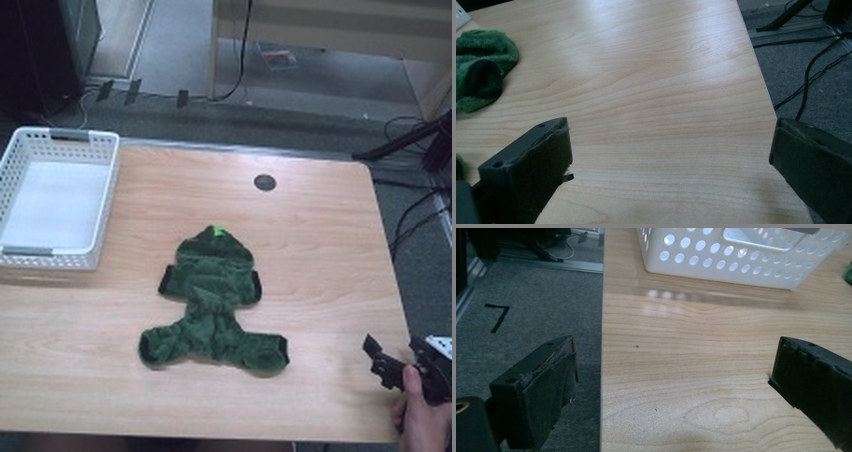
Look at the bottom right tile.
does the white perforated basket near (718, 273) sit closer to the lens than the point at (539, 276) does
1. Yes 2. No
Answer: 1.
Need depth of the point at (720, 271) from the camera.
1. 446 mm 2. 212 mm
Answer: 2.
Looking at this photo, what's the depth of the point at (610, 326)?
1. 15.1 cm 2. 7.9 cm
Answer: 1.
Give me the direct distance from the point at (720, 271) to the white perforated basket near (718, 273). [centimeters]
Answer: 0.4 cm
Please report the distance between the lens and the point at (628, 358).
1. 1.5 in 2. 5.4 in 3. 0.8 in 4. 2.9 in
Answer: 2.
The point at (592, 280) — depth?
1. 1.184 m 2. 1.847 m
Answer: 1.
